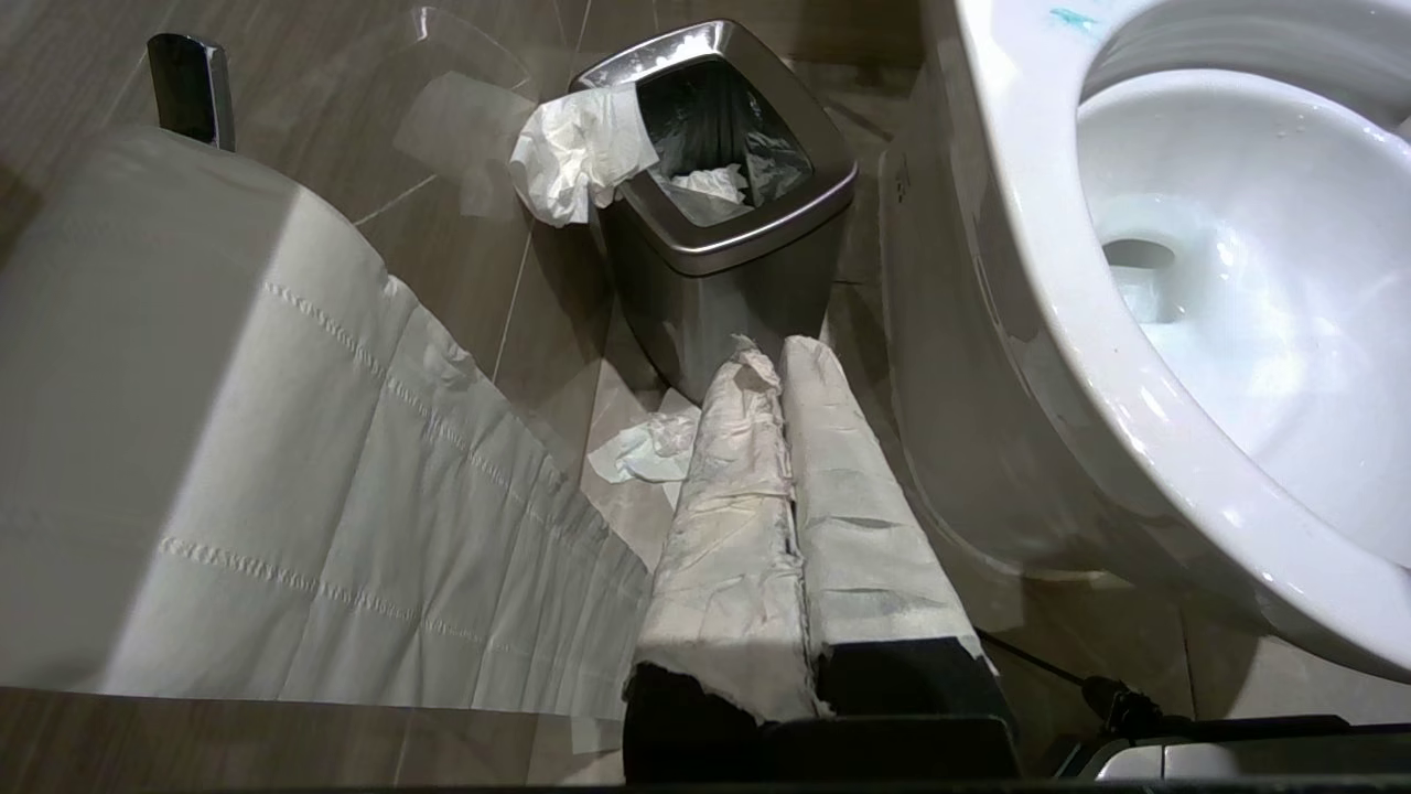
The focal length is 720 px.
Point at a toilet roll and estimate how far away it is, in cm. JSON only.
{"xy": [164, 387], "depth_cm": 13.0}
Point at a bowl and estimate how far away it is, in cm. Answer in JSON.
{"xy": [1214, 331], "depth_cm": 55.0}
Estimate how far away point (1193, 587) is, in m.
0.368
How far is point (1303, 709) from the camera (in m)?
0.656
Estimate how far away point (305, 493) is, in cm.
15.5
